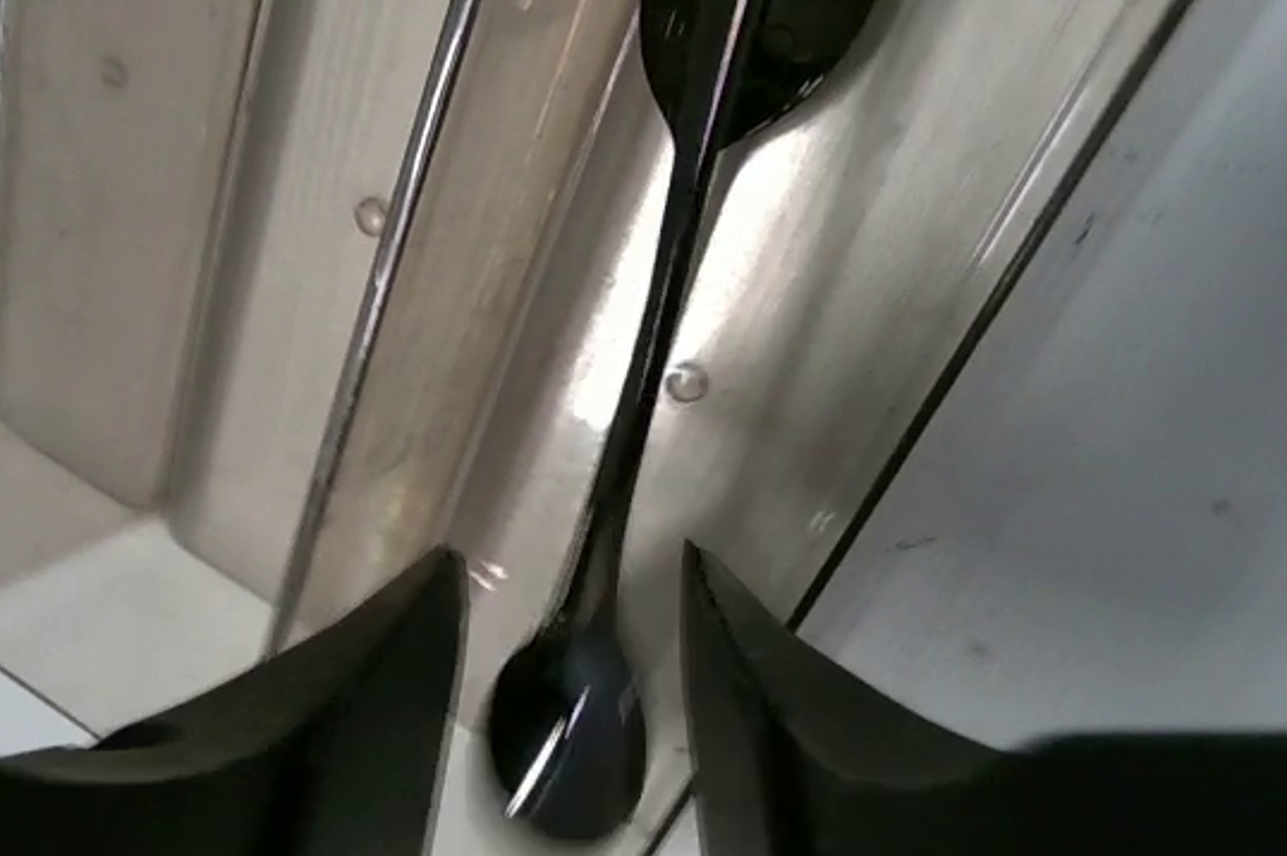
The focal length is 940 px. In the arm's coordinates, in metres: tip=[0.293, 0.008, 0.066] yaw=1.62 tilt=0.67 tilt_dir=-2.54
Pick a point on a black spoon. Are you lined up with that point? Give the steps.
Black spoon: pixel (649, 359)
Spot straight below the gripper: (680, 471)
Error right in the picture ≈ -0.006 m
Error up in the picture ≈ 0.023 m
Picture right, in the arm's axes = (cos(yaw), sin(yaw)) = (cos(1.62), sin(1.62)) = (-0.049, 0.999)
Picture up, in the arm's axes = (-sin(yaw), cos(yaw)) = (-0.999, -0.049)
Move = error right × picture right + error up × picture up = -0.006 × (-0.049, 0.999) + 0.023 × (-0.999, -0.049) = (-0.023, -0.007) m
Target = tip + move = (0.293, 0.008) + (-0.023, -0.007) = (0.270, 0.001) m
Length of the move = √((-0.023)² + (-0.007)²) = 0.024 m
Lined up (within 0.02 m)? 0.024 ≥ 0.02, so no
